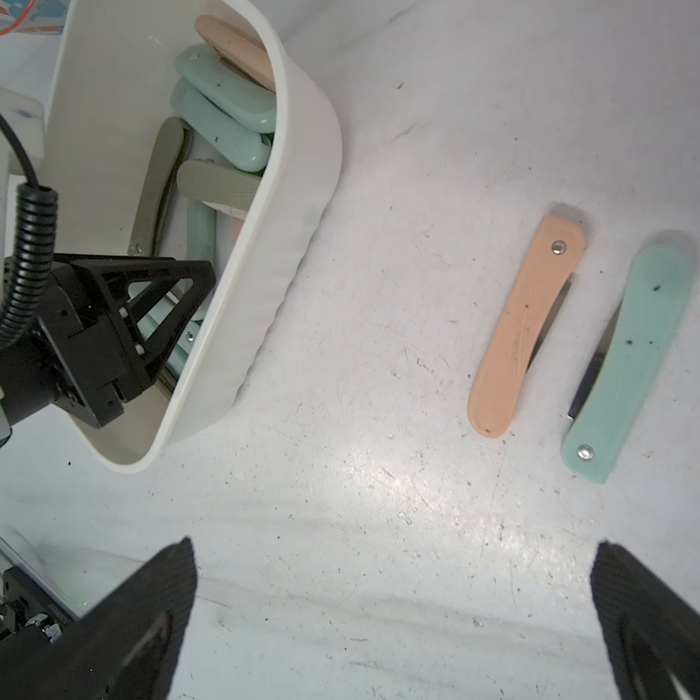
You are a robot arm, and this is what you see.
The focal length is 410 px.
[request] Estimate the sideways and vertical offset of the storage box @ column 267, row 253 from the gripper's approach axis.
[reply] 0.062 m left; 0.032 m up.
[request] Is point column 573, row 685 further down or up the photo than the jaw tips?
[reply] Down.
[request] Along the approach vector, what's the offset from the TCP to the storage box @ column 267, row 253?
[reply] Approx. 0.130 m.
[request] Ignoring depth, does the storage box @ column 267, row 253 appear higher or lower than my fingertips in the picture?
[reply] Higher.
